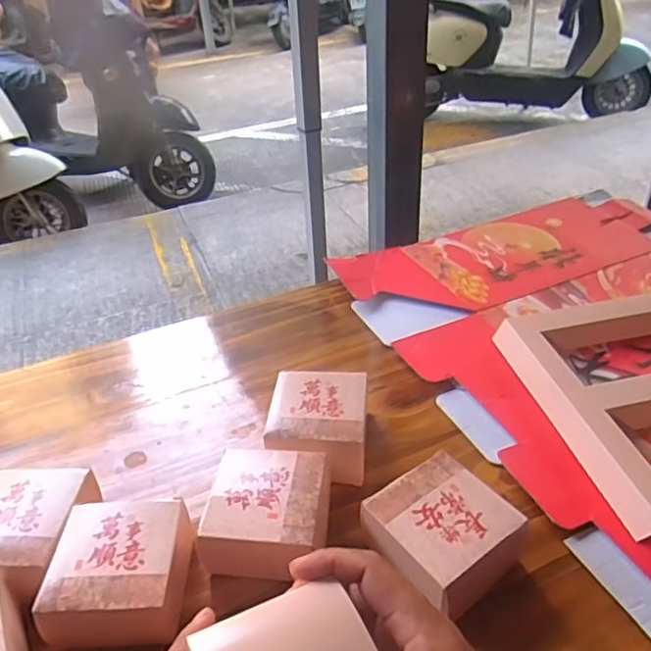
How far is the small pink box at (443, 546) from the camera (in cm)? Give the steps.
Edges: (394, 479), (497, 580)
Physical size ~ 10.7 cm
Size in the image = sqrt((497 - 394)**2 + (580 - 479)**2) = 144 px
Focal length ~ 590 px
Distance = focal length * physical size / size in the image = 590 * 10.7 / 144 = 43.8 cm
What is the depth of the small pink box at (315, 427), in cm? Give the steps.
Edges: (333, 371), (333, 483)
Physical size ~ 10.0 cm
Size in the image = 483 - 371 = 112 px
Distance = focal length * physical size / size in the image = 590 * 10.0 / 112 = 52.7 cm
